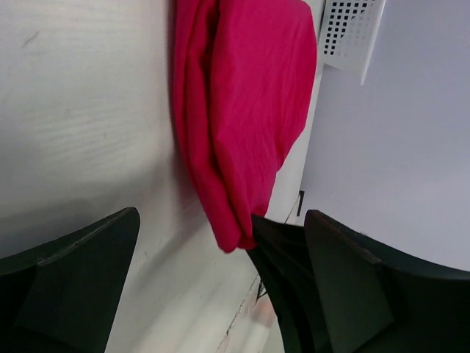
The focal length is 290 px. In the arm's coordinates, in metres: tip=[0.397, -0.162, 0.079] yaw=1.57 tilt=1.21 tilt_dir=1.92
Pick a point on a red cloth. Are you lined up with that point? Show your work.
Red cloth: at (247, 47)
Going straight down, the gripper lands at: (133, 191)
Gap right in the image ~ 0.095 m
Gap up in the image ~ 0.067 m
Image right, in the arm's axes = (cos(yaw), sin(yaw)) = (cos(1.57), sin(1.57)) = (0.001, 1.000)
Image up, in the arm's axes = (-sin(yaw), cos(yaw)) = (-1.000, 0.001)
Move = gap right * image right + gap up * image up = 0.095 * (0.001, 1.000) + 0.067 * (-1.000, 0.001) = (-0.067, 0.095) m
Goal = tip + move = (0.397, -0.162) + (-0.067, 0.095) = (0.330, -0.067) m
Length of the move = sqrt((-0.067)**2 + 0.095**2) = 0.116 m
Lined up (within 0.02 m)? 0.116 >= 0.02, so no
